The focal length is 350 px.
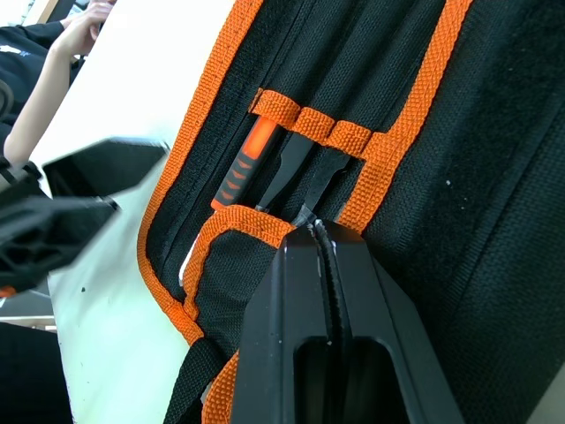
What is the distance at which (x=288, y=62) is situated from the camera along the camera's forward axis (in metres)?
0.12

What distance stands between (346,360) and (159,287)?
10.8 centimetres

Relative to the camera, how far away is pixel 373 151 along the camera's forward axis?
99 millimetres

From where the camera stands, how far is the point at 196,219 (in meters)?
0.14

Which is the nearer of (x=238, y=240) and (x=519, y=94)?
(x=519, y=94)

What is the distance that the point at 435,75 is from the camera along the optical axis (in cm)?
9.4

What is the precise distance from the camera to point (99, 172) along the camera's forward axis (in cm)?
17.3

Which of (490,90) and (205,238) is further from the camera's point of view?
(205,238)

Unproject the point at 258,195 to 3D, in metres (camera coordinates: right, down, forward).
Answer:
(-0.009, -0.005, 0.123)

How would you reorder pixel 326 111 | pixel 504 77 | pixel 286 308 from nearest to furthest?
pixel 286 308
pixel 504 77
pixel 326 111

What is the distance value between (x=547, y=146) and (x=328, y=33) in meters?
0.08

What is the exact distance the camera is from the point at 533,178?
74 millimetres

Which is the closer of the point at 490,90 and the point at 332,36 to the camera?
the point at 490,90

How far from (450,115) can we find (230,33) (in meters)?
0.09

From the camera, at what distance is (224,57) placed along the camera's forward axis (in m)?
0.14

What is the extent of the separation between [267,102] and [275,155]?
0.76 inches

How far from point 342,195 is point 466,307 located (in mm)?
45

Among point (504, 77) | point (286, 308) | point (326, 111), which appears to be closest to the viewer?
point (286, 308)

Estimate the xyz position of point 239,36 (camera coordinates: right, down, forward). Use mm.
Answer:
(-16, -66, 132)

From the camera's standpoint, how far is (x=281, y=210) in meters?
0.12

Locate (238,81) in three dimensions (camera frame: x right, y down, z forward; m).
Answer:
(-0.017, -0.049, 0.133)

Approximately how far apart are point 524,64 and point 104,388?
19.9 centimetres

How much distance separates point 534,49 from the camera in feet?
0.26
